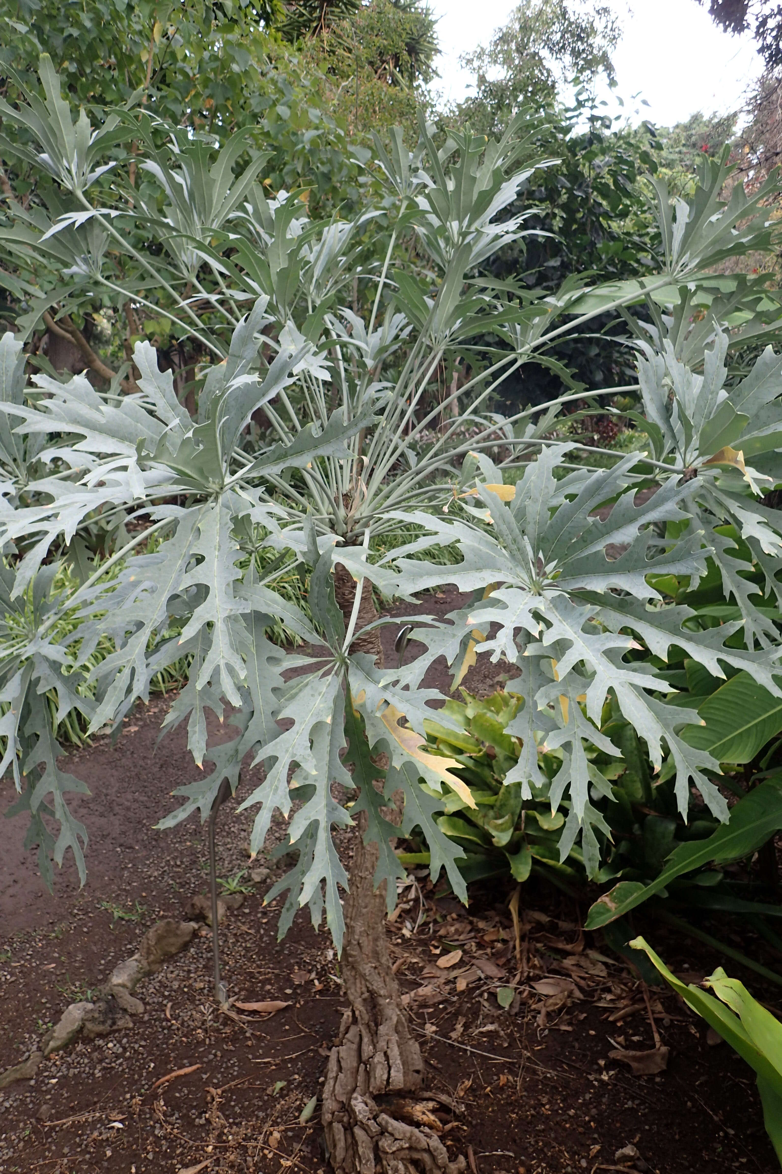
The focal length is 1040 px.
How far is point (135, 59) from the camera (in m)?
3.330
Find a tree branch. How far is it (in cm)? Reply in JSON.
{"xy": [84, 349], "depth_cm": 311.1}
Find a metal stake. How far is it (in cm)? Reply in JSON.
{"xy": [213, 884], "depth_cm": 191.8}
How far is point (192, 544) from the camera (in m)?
1.283
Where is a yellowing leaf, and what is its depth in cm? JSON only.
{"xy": [422, 755], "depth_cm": 143.9}
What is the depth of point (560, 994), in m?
2.200
